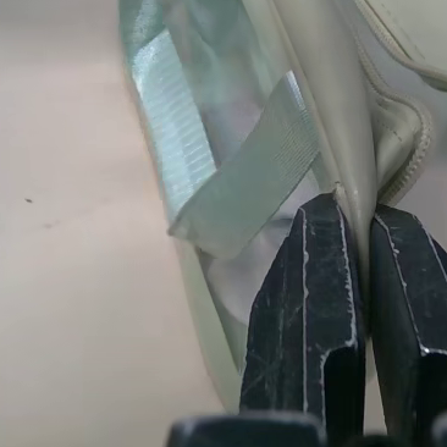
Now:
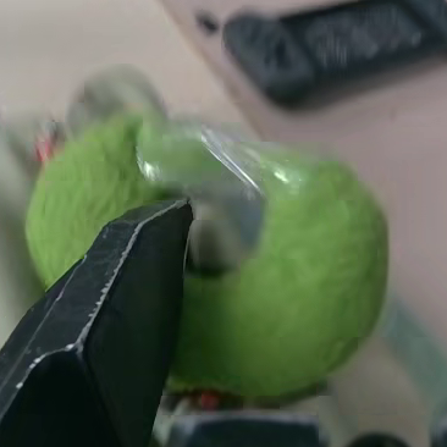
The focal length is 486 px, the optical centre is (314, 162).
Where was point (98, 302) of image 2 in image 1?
on the gripper
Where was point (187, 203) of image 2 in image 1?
on the gripper
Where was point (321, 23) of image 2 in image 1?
out of view
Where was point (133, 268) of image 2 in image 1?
on the gripper
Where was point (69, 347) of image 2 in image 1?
on the gripper
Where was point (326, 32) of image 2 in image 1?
out of view
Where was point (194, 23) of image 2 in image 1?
out of view
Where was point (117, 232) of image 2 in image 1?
on the gripper
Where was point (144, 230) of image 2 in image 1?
on the gripper
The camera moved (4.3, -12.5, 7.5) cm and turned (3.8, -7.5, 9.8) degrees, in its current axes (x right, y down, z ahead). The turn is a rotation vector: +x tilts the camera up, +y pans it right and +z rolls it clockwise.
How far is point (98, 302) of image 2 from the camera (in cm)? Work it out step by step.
Match in image 1: it moves with the camera, so can't triangulate
Estimated depth: about 6.1 cm
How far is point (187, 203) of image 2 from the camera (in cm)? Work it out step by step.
Match in image 1: it moves with the camera, so can't triangulate
Estimated depth: about 10.1 cm
